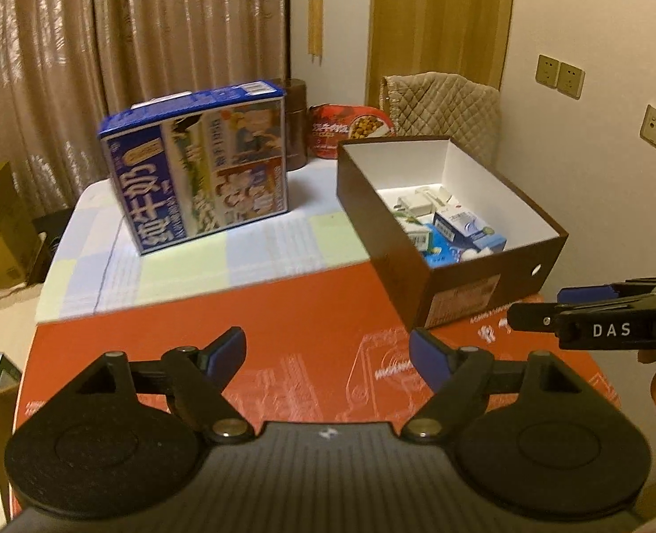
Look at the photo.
Between the blue-and-white carton located at (468,231) and the brown box located at (466,276), how far is it? Roughly is fine. Spell it out. Answer: seven inches
For my depth test, please say which of the brown box located at (466,276) and the white plug located at (414,203) is the farther object. Answer: the white plug
Estimate how far from the lens the surface at (63,305) is. Roughly is fine. Spell it out. Answer: sixteen inches
please estimate depth for the surface at (343,16)
Roughly is fine. Spell it out. Answer: thirty inches
What is the distance between the camera and the blue-and-white carton located at (468,231)? Roughly is fine. Spell it out. Answer: twenty inches
